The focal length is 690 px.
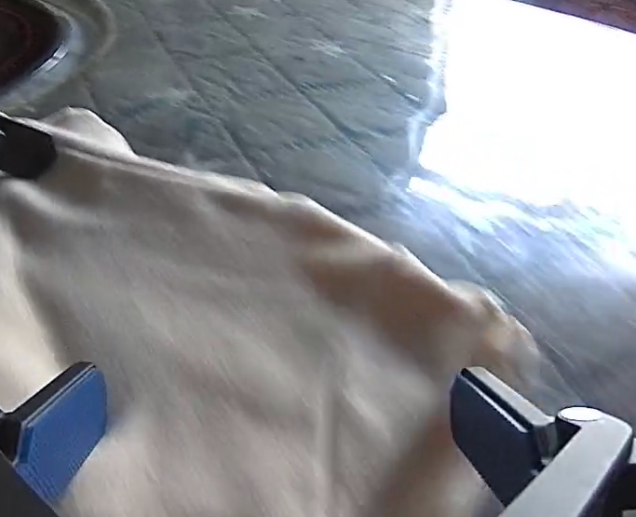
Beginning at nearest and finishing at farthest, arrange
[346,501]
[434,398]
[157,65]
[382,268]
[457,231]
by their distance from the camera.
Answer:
[346,501] < [434,398] < [382,268] < [457,231] < [157,65]

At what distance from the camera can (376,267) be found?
197 millimetres

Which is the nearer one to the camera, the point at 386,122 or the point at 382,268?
the point at 382,268

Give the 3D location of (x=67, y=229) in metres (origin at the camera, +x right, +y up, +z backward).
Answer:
(-0.079, 0.009, -0.210)

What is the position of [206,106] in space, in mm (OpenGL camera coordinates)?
(-54, 73, -326)

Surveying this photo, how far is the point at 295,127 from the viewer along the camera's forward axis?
0.319m

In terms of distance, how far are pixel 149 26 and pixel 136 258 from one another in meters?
0.254

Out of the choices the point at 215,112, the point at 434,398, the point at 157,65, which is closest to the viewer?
the point at 434,398

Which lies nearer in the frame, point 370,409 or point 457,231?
point 370,409

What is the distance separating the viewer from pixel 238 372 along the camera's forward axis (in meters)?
0.173

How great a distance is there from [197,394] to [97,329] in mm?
36

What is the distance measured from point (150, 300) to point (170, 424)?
4.5cm

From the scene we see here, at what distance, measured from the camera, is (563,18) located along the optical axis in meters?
0.537

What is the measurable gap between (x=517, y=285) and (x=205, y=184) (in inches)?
4.57

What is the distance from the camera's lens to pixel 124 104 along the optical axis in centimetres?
31.9

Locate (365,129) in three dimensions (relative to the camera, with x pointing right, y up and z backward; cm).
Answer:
(2.3, 6.2, -32.8)

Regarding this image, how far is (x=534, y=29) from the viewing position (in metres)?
0.498

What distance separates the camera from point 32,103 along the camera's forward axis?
31.5cm

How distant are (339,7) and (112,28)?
167mm

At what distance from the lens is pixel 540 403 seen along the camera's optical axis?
201mm

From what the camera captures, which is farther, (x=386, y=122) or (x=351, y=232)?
(x=386, y=122)

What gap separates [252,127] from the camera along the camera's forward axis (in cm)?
31.5

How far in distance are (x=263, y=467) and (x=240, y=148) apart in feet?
0.581
